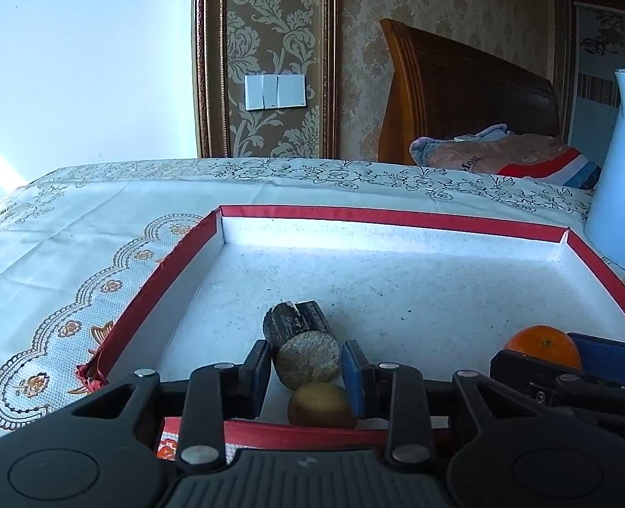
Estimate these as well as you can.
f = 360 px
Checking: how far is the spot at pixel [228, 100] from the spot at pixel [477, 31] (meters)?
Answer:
1.288
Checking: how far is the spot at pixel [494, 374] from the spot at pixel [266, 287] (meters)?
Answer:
0.159
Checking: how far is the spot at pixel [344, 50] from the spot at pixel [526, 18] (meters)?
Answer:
1.565
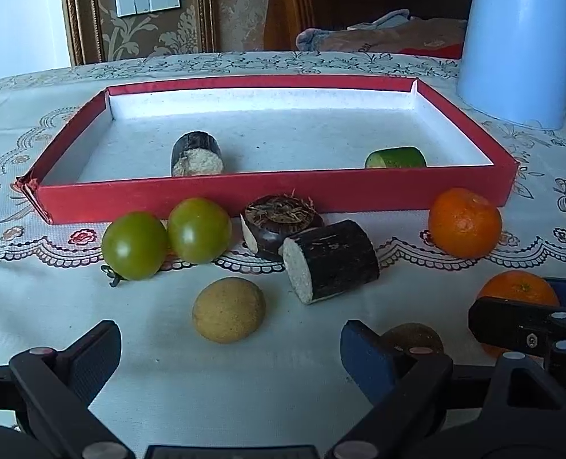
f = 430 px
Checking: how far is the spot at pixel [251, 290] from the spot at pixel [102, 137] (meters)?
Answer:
0.250
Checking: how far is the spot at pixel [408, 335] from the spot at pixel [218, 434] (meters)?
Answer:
0.081
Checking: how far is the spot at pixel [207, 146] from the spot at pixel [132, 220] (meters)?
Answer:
0.084
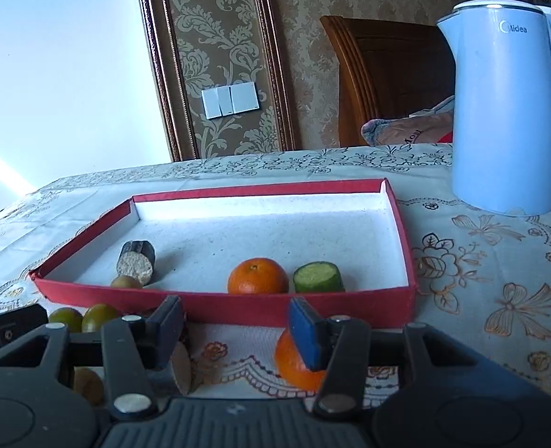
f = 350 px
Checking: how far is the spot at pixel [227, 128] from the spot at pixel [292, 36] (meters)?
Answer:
0.426
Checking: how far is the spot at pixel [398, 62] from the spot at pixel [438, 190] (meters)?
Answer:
1.064
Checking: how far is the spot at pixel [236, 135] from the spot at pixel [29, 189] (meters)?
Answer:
0.666
